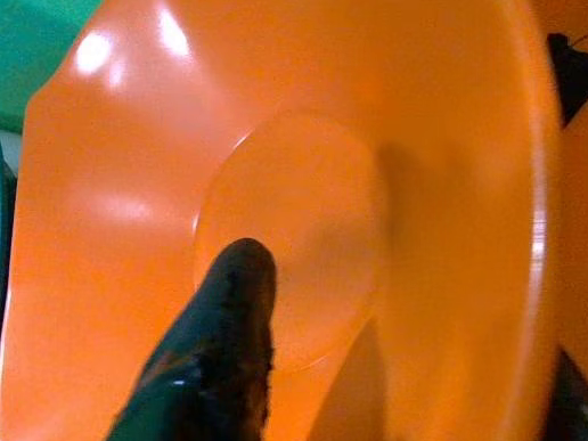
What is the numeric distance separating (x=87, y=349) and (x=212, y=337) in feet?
0.481

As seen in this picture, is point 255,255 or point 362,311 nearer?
point 255,255

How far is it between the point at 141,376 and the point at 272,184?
103 mm

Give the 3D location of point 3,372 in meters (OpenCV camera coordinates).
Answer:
(-0.113, 0.059, 0.183)

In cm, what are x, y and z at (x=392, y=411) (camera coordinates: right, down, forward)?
(2.0, 3.9, 9.3)

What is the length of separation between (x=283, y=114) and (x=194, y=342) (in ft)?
0.365

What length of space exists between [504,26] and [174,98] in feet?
0.479

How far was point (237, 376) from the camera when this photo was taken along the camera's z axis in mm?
66

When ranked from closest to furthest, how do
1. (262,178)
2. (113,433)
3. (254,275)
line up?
(113,433), (254,275), (262,178)

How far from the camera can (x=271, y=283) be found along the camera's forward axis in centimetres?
8.8

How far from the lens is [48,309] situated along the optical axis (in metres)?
0.193

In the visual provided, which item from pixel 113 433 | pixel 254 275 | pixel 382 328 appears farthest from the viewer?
pixel 382 328

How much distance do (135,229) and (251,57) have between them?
86 millimetres

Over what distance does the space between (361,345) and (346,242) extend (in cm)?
3.0

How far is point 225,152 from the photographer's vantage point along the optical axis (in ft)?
0.598

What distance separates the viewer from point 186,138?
7.35 inches

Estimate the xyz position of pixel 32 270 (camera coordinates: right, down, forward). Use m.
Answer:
(-0.109, 0.021, 0.196)

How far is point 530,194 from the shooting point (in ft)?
0.195

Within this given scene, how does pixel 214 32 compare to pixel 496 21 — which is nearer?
pixel 496 21

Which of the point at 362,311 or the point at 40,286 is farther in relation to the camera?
the point at 40,286

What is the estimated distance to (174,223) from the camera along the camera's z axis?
192 millimetres

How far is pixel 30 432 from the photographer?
17.6 centimetres

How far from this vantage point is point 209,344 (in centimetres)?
6.6
